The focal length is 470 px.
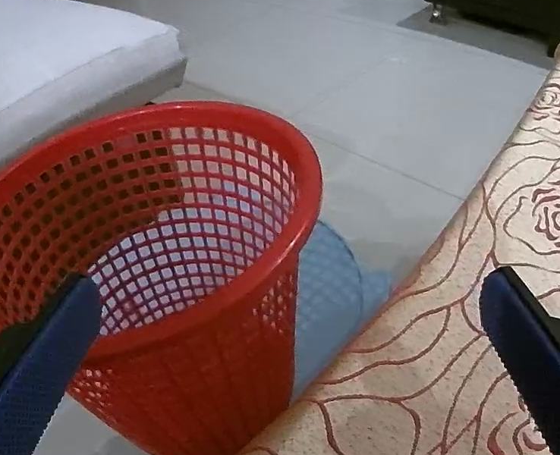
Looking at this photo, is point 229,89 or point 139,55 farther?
point 229,89

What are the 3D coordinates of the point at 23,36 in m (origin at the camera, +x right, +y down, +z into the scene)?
(-0.364, -0.253, 0.544)

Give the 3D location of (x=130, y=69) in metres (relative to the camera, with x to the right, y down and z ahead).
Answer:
(-0.177, -0.180, 0.505)

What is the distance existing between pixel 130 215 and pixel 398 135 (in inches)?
31.15

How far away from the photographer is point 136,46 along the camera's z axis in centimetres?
50.5

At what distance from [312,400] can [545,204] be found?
0.642 feet

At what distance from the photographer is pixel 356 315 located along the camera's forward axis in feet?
1.230

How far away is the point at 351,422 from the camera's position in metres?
0.201

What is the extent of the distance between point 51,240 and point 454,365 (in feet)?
0.860

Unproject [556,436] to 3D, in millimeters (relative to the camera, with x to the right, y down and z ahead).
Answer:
(52, 43, 73)

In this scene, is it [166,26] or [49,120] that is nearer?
[49,120]

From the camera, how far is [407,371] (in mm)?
215

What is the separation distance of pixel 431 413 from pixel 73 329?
0.543 ft

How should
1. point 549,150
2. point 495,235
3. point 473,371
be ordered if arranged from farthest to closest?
1. point 549,150
2. point 495,235
3. point 473,371

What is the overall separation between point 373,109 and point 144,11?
1.342 metres

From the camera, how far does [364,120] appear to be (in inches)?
41.68

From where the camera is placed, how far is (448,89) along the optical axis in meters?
1.109

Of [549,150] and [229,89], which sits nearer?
[549,150]

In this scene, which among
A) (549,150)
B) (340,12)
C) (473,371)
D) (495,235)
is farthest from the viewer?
(340,12)

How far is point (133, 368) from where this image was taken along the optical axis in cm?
17.1

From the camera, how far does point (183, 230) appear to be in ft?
1.177

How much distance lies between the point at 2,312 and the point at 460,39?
1436mm

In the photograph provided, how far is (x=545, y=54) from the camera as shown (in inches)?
46.47
